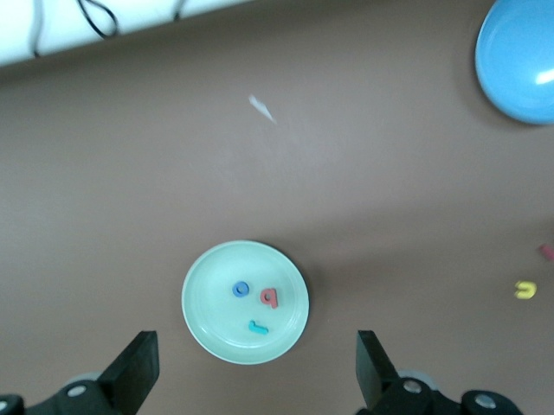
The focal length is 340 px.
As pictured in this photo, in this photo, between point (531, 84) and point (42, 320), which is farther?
point (42, 320)

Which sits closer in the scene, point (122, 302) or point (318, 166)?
point (318, 166)

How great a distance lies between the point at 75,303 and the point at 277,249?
35.4 cm

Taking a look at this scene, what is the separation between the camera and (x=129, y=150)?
20.87 inches

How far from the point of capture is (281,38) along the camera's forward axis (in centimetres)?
49.9

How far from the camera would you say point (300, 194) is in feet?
1.705

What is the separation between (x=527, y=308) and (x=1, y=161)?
0.871 metres

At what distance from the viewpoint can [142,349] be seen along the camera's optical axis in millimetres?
133

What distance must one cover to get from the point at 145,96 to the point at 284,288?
37.0 centimetres

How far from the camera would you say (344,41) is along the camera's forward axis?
494 millimetres

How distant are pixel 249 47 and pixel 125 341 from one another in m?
0.516

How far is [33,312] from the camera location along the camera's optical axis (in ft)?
1.858

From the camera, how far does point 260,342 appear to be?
533 millimetres

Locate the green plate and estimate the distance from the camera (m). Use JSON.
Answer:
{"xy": [212, 302], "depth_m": 0.536}

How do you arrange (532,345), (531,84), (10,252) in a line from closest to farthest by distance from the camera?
(531,84) < (532,345) < (10,252)

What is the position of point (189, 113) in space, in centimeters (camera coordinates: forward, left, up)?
(51.9, 14.0, 15.2)

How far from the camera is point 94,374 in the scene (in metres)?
0.570

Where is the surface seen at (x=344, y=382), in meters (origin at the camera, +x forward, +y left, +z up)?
(0.543, -0.106, -0.279)
